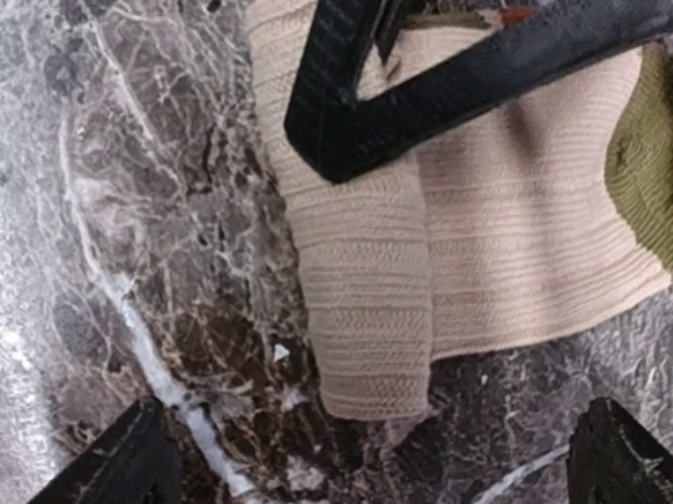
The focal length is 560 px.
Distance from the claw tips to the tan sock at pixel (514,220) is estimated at 0.068 meters.
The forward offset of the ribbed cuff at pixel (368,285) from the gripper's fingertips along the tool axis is 0.029 meters.
